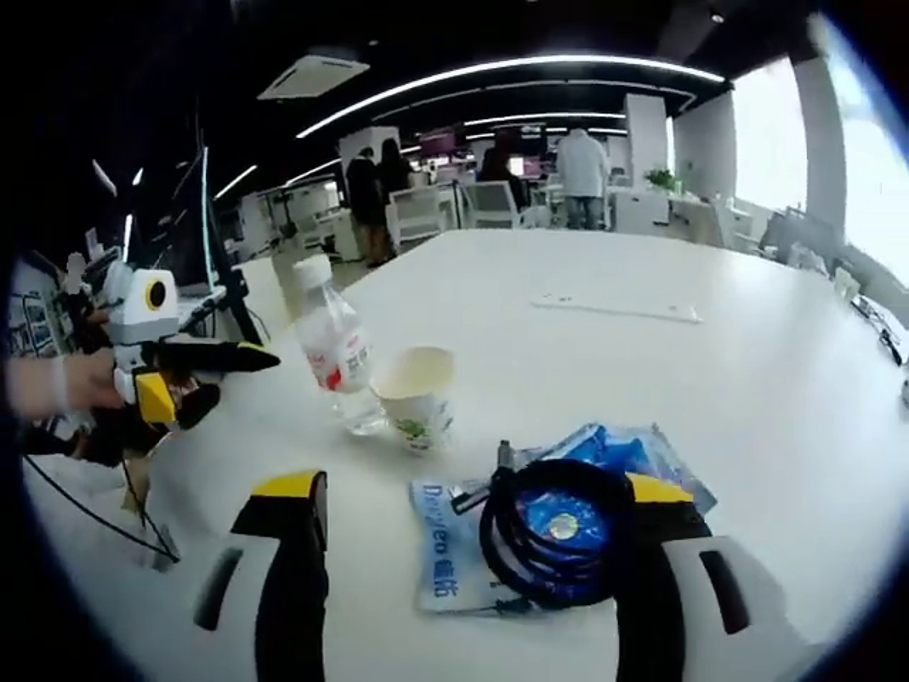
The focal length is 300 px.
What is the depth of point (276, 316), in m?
1.728
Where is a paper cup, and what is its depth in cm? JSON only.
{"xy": [412, 387], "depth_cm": 22.9}
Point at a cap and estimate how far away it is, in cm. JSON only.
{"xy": [314, 270], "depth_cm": 21.0}
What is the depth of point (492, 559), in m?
0.133
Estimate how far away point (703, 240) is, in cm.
237.1
